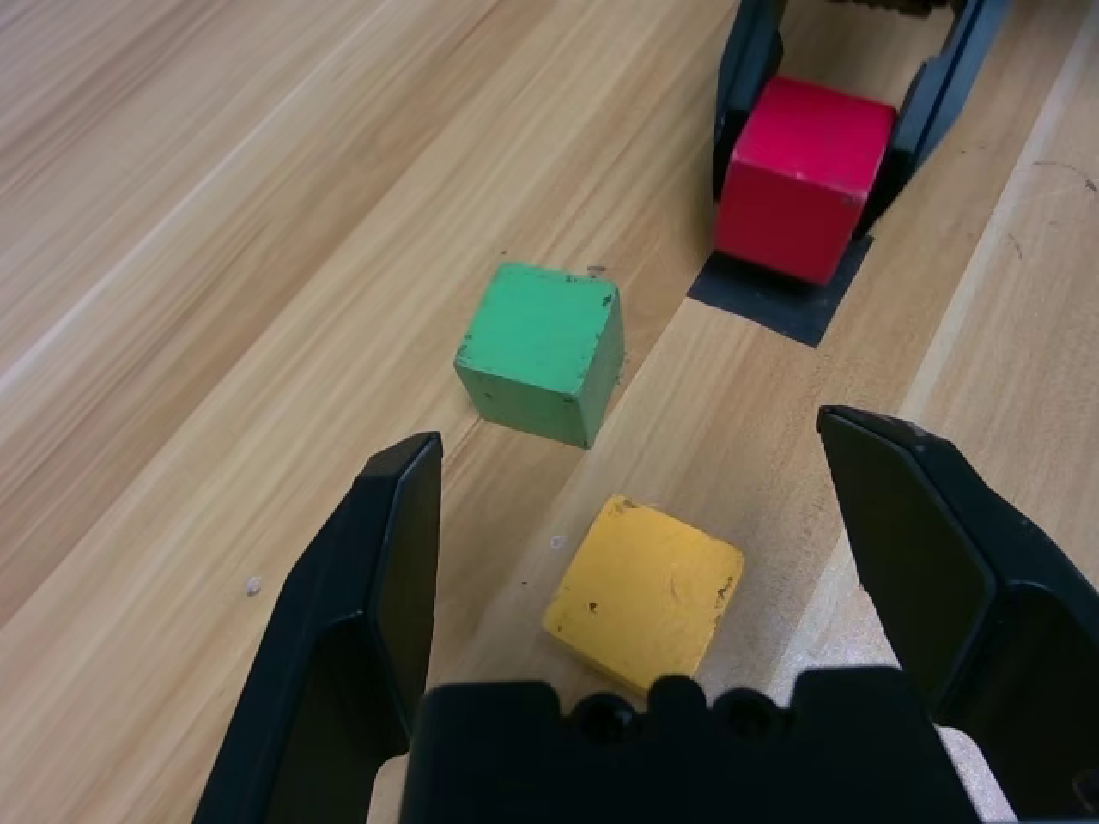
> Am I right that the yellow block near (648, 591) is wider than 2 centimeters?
Yes.
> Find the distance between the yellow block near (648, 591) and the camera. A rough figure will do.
The yellow block near (648, 591) sits about 0.17 meters away.
